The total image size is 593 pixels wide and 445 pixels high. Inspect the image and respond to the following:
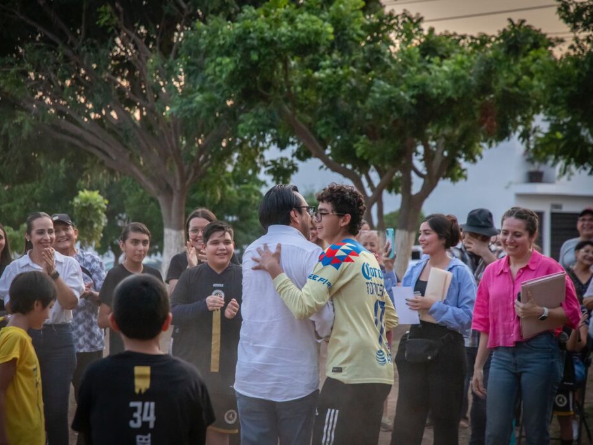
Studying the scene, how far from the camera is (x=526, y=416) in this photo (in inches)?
204

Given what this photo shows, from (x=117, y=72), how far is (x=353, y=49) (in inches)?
245

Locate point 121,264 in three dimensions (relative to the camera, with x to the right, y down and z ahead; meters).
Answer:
(-1.47, 0.35, 6.88)

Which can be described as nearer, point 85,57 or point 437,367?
point 437,367

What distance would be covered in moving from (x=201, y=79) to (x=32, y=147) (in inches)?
245

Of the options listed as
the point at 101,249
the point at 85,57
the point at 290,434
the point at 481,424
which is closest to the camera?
the point at 290,434

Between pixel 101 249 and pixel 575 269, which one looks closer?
pixel 575 269

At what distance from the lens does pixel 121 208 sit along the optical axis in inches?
1479

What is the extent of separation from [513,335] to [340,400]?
1.40m

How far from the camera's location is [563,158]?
1594 centimetres

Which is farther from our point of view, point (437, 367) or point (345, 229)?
point (437, 367)

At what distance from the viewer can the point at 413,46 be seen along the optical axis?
17803 mm

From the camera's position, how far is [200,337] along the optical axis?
574cm

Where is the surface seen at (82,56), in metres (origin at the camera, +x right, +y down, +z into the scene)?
(-4.82, -3.74, 18.46)

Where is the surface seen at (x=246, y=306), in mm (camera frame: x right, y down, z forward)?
(-274, 464, 4541)

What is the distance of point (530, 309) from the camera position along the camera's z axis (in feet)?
16.7

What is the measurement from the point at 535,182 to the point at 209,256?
37.2 metres

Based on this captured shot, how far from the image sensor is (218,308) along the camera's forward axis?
5.66 meters

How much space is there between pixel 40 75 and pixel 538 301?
15.9 m

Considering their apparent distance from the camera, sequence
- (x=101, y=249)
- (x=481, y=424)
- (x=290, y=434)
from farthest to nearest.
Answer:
1. (x=101, y=249)
2. (x=481, y=424)
3. (x=290, y=434)

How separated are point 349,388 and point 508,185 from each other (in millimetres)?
37288

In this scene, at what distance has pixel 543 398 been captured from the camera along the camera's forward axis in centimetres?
514

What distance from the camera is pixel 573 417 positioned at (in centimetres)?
748
